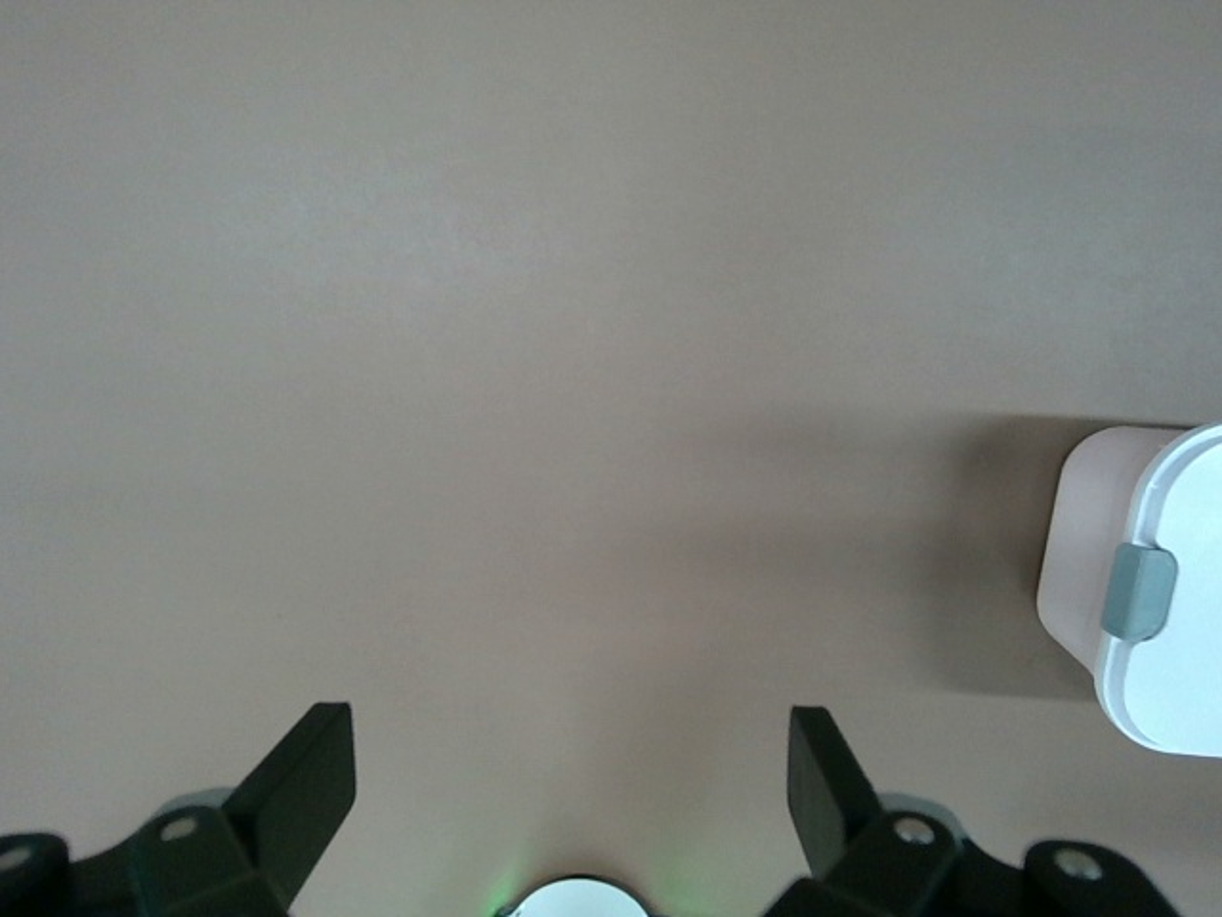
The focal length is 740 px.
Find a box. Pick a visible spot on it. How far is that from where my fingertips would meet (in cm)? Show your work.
Where the fingertips would meet: pixel (570, 746), depth ~ 16.4 cm
Box: pixel (1146, 595), depth ~ 48.8 cm
Forward = object depth - fingertip depth = 48.8 - 16.4 = 32.4 cm
Right of the fingertips ~ 36.3 cm
Down from the fingertips ~ 2.3 cm
Total distance = sqrt(forward**2 + right**2 + down**2) = sqrt(32.4**2 + 36.3**2 + 2.3**2) = 48.7 cm
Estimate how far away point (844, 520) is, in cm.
64.7
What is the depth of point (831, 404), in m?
0.627
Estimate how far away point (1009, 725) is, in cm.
68.3
